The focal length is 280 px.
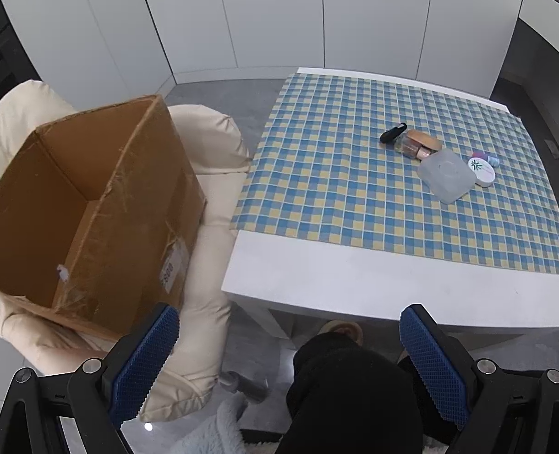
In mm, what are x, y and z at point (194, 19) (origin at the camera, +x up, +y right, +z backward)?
(1044, -434, -1084)

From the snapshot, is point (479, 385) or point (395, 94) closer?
point (479, 385)

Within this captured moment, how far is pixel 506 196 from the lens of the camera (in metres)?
0.36

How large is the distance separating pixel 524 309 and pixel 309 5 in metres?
1.31

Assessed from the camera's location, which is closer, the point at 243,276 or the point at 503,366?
the point at 243,276

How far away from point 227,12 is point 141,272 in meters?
1.32

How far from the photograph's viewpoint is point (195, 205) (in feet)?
1.39

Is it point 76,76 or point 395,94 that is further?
point 76,76

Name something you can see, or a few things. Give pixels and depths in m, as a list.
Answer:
- cream armchair [208,139]: 0.455 m
- translucent square plastic box [447,175]: 0.368 m
- blue-yellow checked cloth [336,180]: 0.411 m
- white table [382,285]: 0.326 m

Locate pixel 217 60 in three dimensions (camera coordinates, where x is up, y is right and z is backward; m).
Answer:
(0.899, -0.339, -1.303)

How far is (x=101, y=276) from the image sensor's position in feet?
0.69

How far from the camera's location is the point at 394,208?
1.238 ft

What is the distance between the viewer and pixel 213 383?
0.35m

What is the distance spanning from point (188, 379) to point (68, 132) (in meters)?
0.42

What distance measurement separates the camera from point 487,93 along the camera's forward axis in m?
1.04

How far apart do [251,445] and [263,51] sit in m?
1.49

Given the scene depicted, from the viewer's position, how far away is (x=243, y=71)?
135.0 cm

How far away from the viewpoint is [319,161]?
435 millimetres
